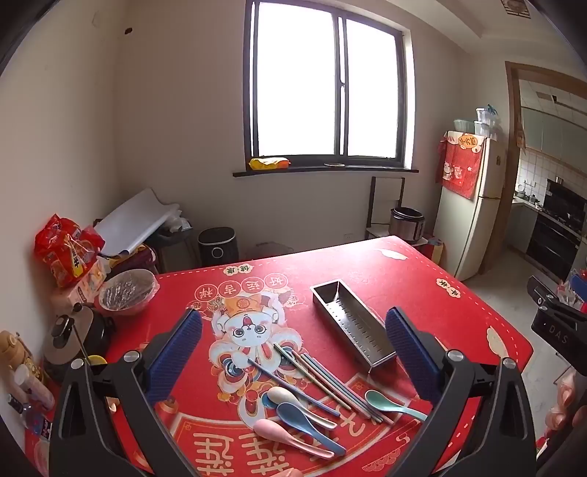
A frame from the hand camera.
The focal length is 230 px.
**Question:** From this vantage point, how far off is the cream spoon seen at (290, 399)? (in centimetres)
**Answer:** 33.7

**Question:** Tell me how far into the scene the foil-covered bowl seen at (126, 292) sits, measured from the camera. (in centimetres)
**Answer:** 50.5

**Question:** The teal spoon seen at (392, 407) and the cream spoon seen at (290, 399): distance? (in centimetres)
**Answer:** 19.1

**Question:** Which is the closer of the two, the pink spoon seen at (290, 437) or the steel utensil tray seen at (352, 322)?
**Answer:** pink spoon

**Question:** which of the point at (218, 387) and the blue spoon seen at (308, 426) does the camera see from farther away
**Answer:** point at (218, 387)

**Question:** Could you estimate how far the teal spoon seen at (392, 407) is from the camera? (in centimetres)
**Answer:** 30.5

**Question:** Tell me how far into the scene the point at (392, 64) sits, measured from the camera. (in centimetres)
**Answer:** 137.0

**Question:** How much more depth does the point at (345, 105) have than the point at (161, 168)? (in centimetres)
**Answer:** 26.5

